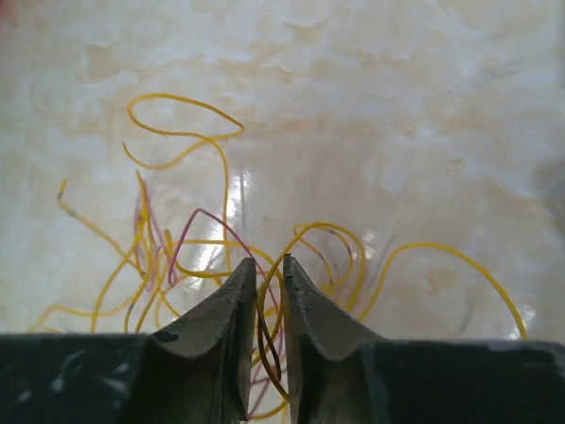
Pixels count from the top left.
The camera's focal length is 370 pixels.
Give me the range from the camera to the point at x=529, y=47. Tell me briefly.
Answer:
Depth: 177 millimeters.
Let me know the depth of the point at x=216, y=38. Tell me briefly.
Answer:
Depth: 230 millimeters.
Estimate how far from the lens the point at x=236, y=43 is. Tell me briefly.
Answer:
It's roughly 226 millimeters from the lens.
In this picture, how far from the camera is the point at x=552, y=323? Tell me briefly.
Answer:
Looks like 164 millimeters.
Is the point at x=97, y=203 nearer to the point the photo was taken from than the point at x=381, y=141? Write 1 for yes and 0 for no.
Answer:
0
